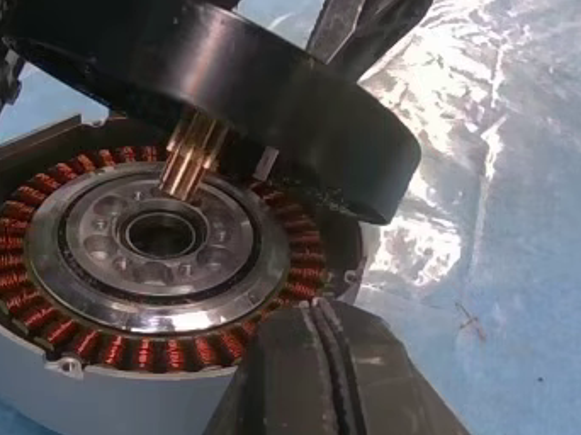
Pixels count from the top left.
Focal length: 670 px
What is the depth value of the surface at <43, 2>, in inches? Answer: Depth: 3.7 inches.
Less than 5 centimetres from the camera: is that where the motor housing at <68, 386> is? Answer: nope
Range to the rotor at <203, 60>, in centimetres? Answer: It's about 9.7 centimetres away.
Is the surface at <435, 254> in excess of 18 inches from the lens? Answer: nope
